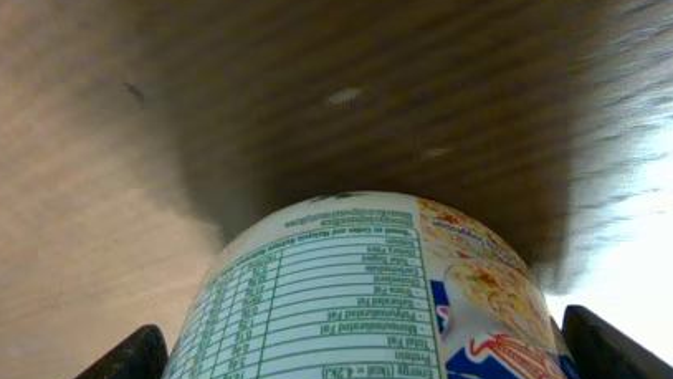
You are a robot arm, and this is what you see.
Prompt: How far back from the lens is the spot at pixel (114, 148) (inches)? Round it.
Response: around 4 inches

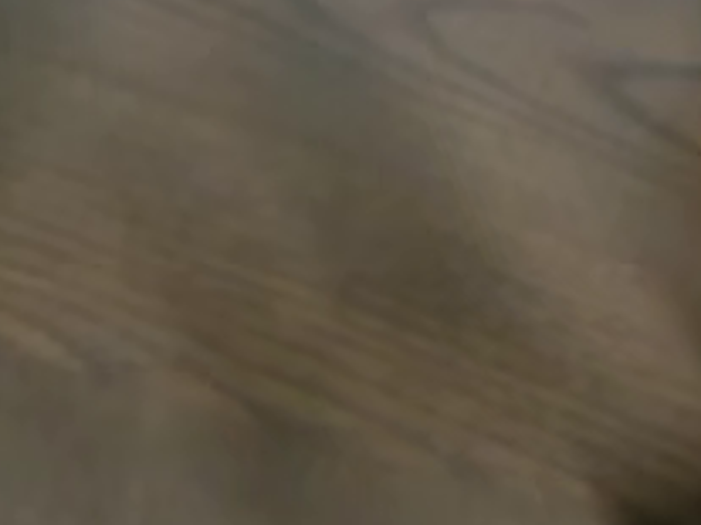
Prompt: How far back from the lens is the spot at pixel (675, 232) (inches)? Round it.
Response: around 22 inches

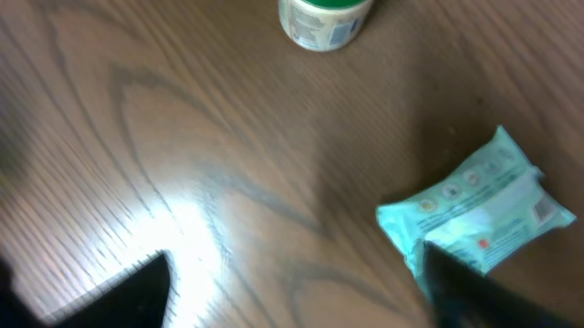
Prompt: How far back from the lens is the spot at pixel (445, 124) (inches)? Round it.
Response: around 9 inches

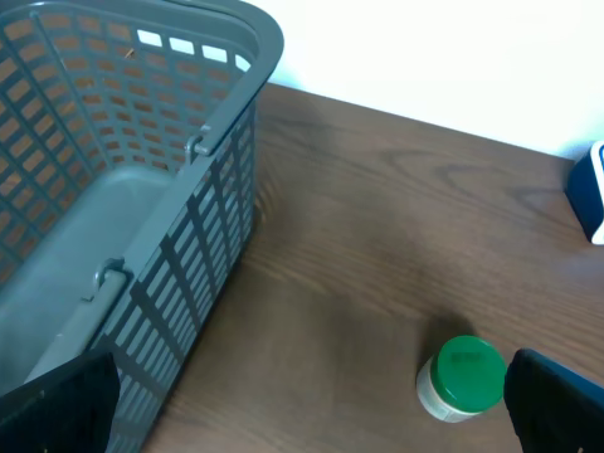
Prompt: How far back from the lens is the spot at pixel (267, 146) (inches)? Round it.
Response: around 25 inches

